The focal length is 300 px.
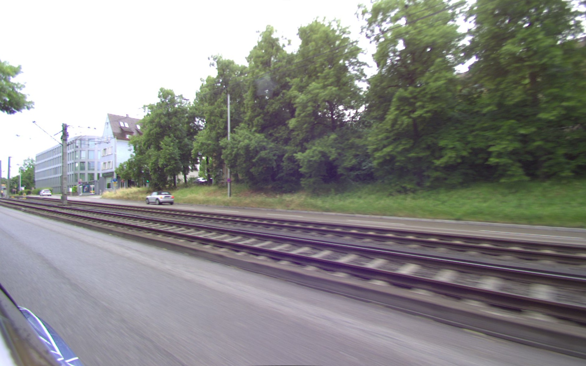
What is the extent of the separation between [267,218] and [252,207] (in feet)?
30.5

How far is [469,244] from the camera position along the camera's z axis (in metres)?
8.40

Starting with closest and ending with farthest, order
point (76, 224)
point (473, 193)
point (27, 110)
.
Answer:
point (27, 110)
point (76, 224)
point (473, 193)

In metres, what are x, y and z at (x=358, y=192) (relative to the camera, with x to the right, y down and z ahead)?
(5.37, 0.79, 23.42)

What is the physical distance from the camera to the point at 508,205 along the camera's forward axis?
603 inches

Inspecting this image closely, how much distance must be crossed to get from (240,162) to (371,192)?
14.8m

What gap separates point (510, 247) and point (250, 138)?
76.7ft

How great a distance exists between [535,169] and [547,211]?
1277 centimetres

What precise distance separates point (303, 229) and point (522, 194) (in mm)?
13253

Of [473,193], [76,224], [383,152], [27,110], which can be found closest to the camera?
[27,110]

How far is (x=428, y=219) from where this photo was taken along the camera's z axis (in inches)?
650

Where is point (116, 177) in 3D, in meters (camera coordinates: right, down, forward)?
(-29.74, -0.77, 52.72)

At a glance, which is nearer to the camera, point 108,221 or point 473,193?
point 108,221

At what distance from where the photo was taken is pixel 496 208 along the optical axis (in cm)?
1532

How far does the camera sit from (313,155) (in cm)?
2249

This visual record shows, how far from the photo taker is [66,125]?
2812 centimetres

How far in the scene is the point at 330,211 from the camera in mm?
20672

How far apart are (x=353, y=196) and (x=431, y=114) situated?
24.7 ft

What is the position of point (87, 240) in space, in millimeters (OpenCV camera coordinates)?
(-6029, 1710, 9144)

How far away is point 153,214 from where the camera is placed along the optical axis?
18248 millimetres

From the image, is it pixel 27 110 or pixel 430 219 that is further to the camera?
pixel 430 219

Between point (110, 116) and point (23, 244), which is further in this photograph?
point (110, 116)

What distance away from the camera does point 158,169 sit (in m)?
44.8
